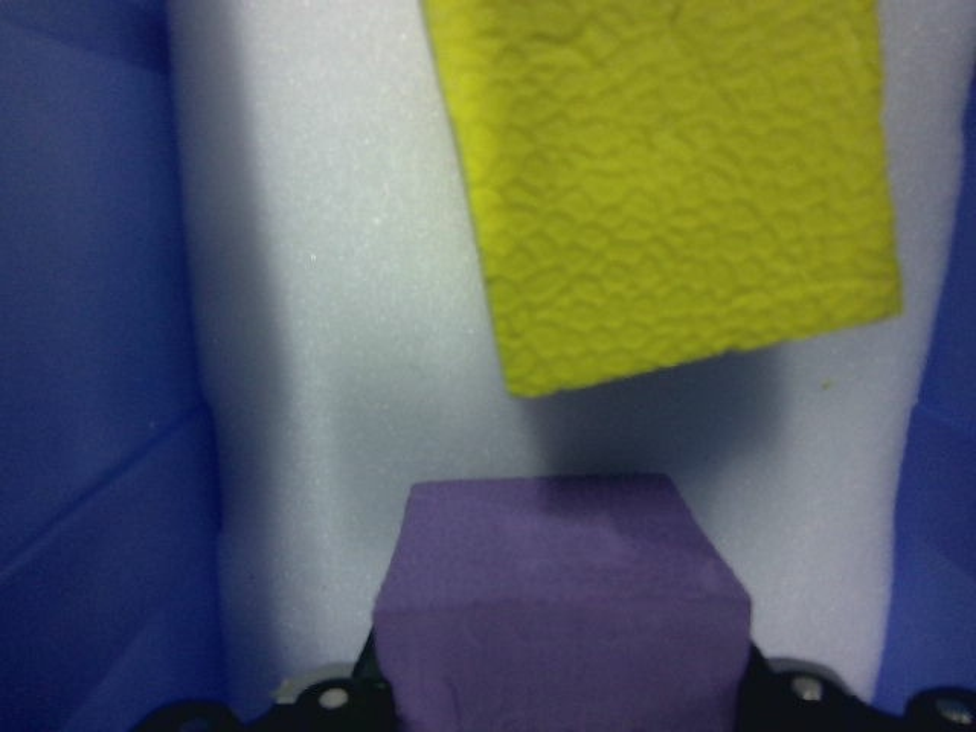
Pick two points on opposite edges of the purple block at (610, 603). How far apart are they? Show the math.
Actual size: about 5.9 cm
Edge pixels: (375, 603), (749, 603)
Size in the image = 749 - 375 = 374 px
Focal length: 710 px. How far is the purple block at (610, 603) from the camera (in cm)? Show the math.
Distance = focal length * actual size / size in the image = 710 * 5.9 / 374 = 11.2 cm
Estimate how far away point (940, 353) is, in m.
0.164
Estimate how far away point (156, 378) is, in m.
0.144
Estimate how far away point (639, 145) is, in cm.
9.6
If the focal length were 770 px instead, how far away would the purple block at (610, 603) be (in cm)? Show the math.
Distance = focal length * actual size / size in the image = 770 * 5.9 / 374 = 12.1 cm
